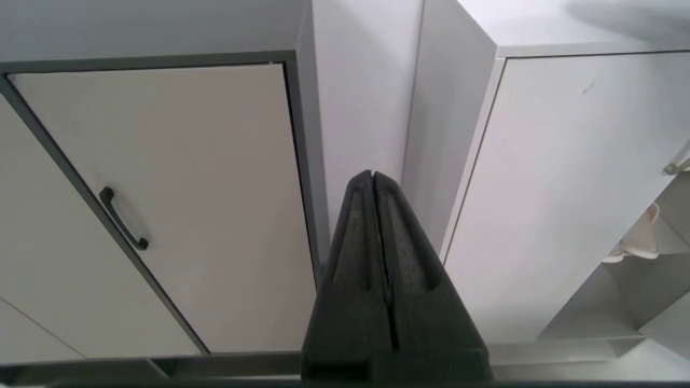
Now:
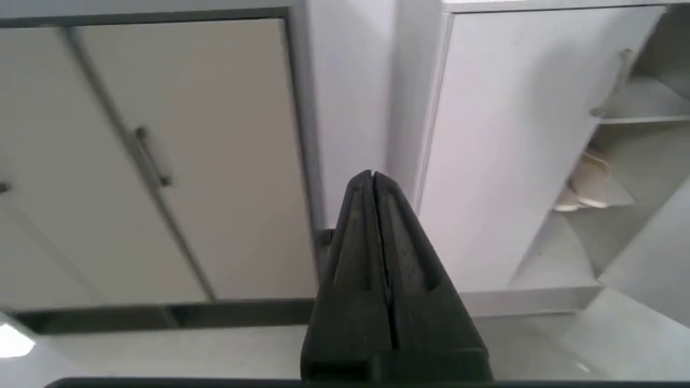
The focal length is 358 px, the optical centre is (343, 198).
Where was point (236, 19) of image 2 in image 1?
[221, 65]
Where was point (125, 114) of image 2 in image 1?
[85, 174]
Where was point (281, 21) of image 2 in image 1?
[282, 66]
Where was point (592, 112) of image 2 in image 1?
[667, 170]
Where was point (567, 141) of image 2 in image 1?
[631, 199]
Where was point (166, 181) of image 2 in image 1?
[143, 244]
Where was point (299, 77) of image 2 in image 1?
[303, 132]
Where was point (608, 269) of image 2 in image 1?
[652, 321]
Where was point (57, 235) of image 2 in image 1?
[21, 294]
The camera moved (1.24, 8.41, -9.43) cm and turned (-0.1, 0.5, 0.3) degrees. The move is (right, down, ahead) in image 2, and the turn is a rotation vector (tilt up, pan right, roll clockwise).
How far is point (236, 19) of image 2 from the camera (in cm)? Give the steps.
Match in image 1: (221, 65)
Lens distortion: small
With the camera's turn undone = (221, 65) rotated by (0.1, -0.5, -0.3) degrees = (217, 65)
Disparity in y = 65 - 19 = 46 px
Pixels from centre = 65 - 198 = -133 px
Depth = (focal length · move down - pixels from centre · move ahead) / disparity = (358 · 8.41 - (-133) · (-9.43)) / 46 = (3010.78 - 1254.19) / 46 = 1756.59 / 46 = 38.2 cm
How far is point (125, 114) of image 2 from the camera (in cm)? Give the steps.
Match in image 1: (85, 174)
Lens distortion: small
With the camera's turn undone = (85, 174) rotated by (0.1, -0.5, -0.3) degrees = (80, 175)
Disparity in y = 175 - 114 = 61 px
Pixels from centre = 175 - 198 = -23 px
Depth = (focal length · move down - pixels from centre · move ahead) / disparity = (358 · 8.41 - (-23) · (-9.43)) / 61 = (3010.78 - 216.89) / 61 = 2793.89 / 61 = 45.8 cm
